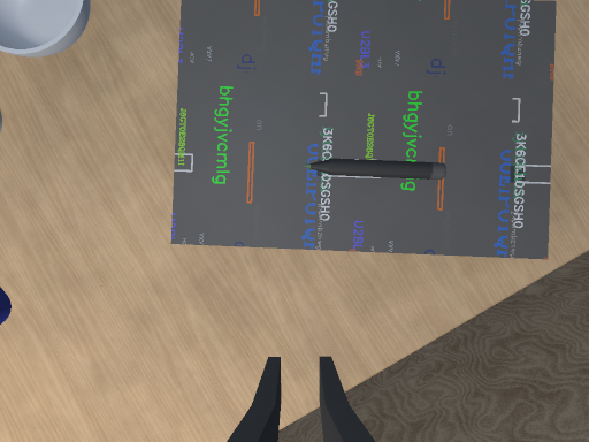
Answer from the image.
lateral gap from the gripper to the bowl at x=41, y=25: left 18.9 cm
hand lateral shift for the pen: right 5.1 cm
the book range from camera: 21.0 cm
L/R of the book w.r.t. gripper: right
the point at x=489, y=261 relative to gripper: right 13.5 cm, up 1.3 cm, forward 12.7 cm
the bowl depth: 23.8 cm
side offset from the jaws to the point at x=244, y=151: left 3.6 cm
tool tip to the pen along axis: 9.9 cm
